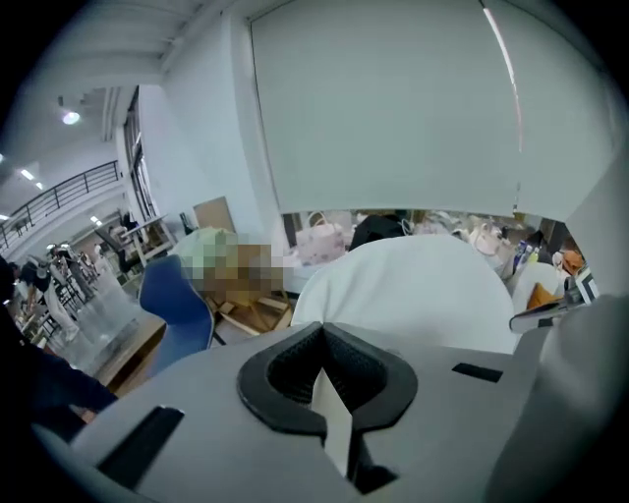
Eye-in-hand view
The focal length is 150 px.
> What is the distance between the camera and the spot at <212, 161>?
89 centimetres
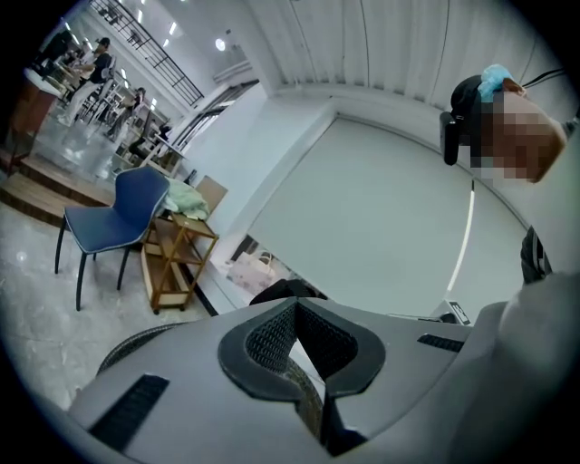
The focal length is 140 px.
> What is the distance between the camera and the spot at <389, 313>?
74 centimetres
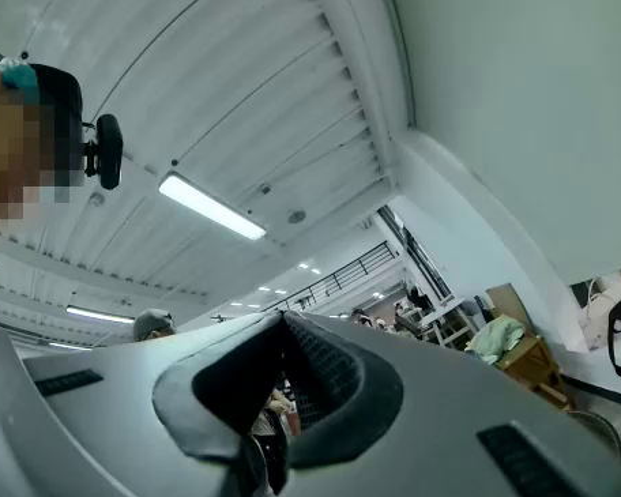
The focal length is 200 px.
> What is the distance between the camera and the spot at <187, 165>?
138 centimetres
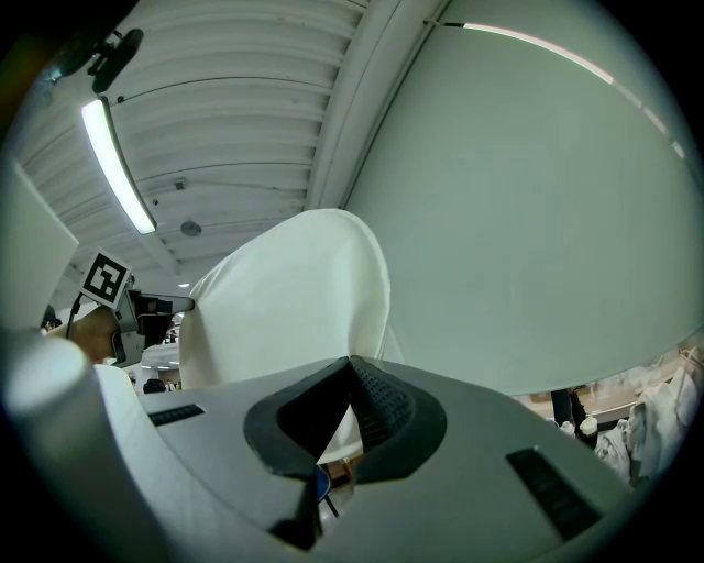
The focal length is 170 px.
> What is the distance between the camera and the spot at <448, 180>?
63 centimetres
